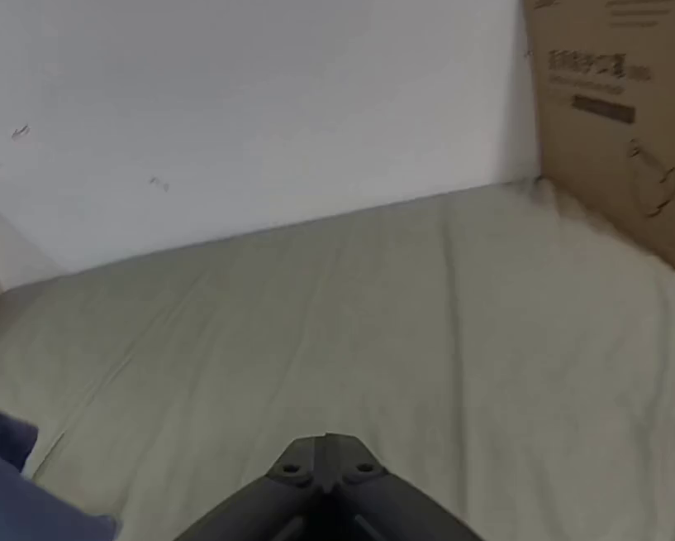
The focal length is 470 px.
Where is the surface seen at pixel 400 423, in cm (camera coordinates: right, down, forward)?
(6.6, 16.0, 47.3)

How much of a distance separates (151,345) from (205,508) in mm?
357

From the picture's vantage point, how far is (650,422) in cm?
38.7

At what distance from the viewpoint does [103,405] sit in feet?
1.900

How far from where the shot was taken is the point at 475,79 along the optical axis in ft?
3.287

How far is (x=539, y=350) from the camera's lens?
1.727ft

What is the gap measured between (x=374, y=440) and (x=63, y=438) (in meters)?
0.404

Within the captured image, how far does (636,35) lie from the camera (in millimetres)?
579

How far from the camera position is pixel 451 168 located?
108.7 cm

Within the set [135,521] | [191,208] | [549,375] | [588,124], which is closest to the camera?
[135,521]

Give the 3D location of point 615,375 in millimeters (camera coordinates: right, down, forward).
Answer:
(307, 119, 456)

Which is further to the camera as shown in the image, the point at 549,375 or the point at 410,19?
the point at 410,19

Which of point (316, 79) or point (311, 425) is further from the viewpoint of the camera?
point (316, 79)

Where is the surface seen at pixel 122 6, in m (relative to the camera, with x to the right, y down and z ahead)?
(-0.481, -0.590, 0.870)

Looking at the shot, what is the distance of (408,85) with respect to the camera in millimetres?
1000

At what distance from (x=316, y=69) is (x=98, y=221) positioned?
0.651m

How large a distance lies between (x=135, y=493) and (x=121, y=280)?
65.1cm

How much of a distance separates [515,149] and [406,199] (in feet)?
1.004

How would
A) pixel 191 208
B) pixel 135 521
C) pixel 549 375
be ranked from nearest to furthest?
pixel 135 521, pixel 549 375, pixel 191 208

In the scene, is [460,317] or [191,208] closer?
[460,317]

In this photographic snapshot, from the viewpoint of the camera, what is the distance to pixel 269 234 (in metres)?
1.061

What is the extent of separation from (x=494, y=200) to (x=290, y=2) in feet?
2.048

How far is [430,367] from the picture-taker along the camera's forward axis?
54.5 centimetres
